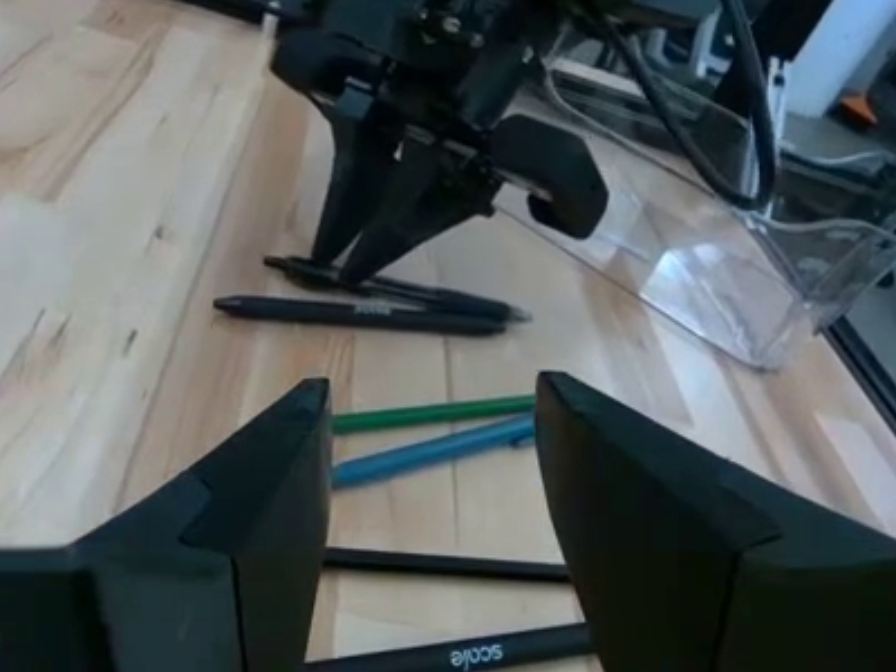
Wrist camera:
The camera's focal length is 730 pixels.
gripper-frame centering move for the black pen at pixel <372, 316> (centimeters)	1 to the left, 8 down
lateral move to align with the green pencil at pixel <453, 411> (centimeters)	3 to the right
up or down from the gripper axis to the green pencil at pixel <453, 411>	down
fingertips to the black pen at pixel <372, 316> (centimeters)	24
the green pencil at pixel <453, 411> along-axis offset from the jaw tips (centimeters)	18
